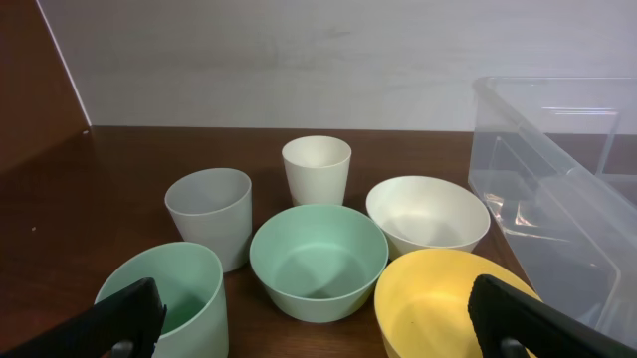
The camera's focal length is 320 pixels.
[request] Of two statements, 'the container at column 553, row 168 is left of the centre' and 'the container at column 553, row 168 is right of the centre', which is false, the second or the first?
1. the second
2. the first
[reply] 2. the first
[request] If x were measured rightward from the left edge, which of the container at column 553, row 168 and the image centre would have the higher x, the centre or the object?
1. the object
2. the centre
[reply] 1. the object
